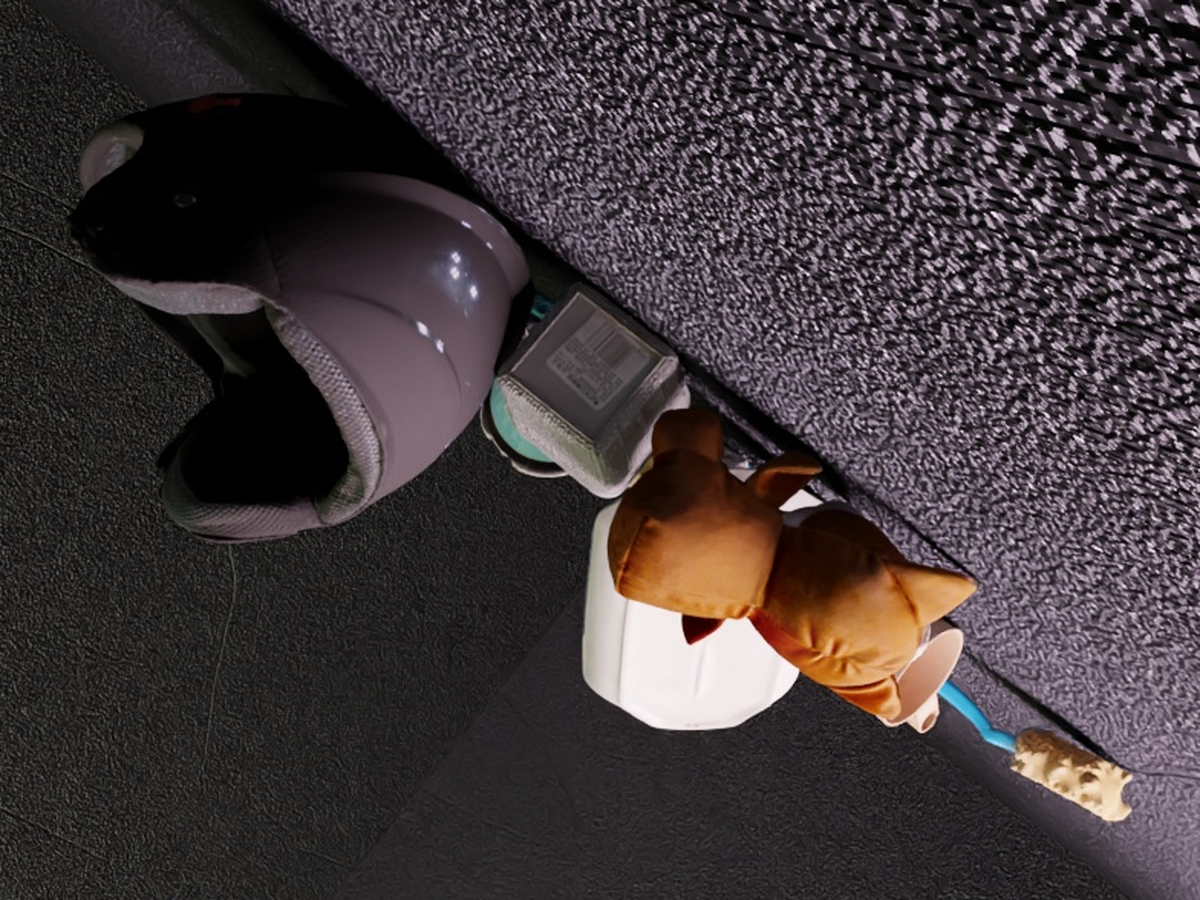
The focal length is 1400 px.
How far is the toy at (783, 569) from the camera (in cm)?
80.3
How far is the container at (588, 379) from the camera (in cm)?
84.5
